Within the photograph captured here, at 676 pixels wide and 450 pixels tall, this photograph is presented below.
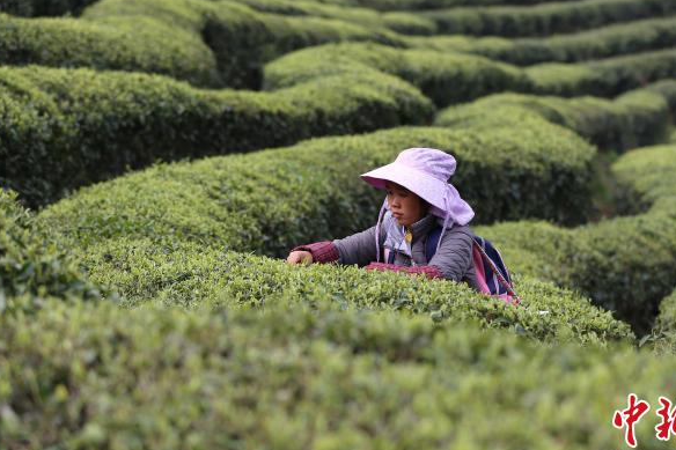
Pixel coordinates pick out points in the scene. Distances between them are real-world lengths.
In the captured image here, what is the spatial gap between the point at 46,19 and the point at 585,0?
31.9 m

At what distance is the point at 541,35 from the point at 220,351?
35849mm

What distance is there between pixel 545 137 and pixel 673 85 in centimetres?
2080

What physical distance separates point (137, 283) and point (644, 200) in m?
13.4

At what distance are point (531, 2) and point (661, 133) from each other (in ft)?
38.6

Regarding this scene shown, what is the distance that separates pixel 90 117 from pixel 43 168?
1016 mm

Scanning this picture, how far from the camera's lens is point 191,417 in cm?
258

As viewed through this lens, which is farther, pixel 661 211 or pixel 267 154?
pixel 661 211

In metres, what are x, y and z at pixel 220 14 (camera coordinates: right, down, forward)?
(-2.55, -4.58, 16.69)

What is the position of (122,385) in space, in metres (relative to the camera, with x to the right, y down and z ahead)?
(-0.76, 0.57, 2.75)

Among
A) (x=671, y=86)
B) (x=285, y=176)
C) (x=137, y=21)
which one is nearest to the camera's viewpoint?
(x=285, y=176)

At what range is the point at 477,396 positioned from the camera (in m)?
2.58

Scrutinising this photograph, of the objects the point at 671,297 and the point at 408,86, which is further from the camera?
the point at 408,86

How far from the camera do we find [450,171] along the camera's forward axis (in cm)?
561

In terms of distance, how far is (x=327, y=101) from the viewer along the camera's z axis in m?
13.5

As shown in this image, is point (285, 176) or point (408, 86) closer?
point (285, 176)

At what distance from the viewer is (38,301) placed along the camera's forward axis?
131 inches

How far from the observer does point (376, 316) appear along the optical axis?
3.47 meters

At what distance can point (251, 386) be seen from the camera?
8.87 feet

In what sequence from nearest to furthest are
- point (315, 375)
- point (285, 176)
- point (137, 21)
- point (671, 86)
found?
point (315, 375), point (285, 176), point (137, 21), point (671, 86)

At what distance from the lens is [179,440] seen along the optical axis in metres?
2.54

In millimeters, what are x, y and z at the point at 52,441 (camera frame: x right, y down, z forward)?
(-973, 738, 2663)

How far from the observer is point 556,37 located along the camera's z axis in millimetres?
34989
